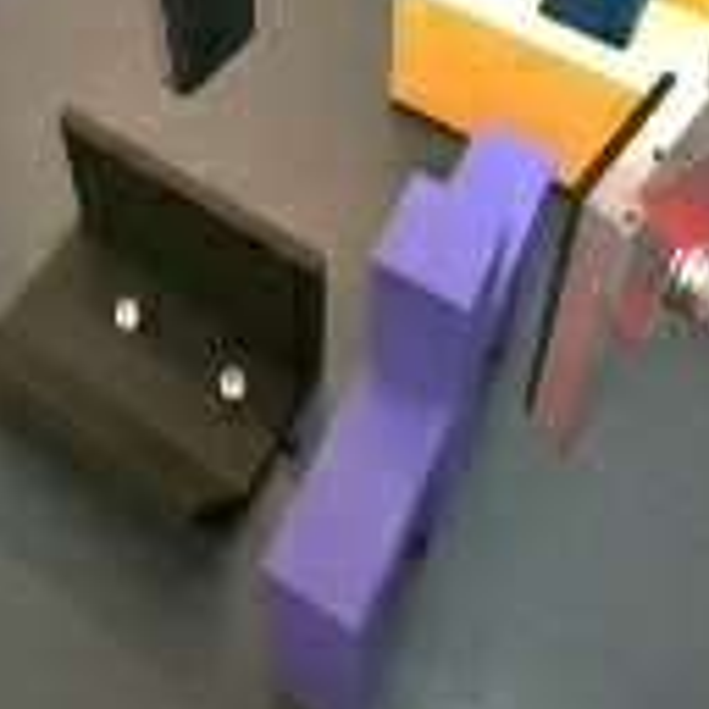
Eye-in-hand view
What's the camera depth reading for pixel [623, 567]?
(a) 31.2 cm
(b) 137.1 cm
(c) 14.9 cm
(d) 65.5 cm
(a)
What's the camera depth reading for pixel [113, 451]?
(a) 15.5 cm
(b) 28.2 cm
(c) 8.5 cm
(b)
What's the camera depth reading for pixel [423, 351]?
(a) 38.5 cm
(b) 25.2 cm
(b)
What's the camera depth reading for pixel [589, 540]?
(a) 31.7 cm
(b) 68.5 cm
(a)
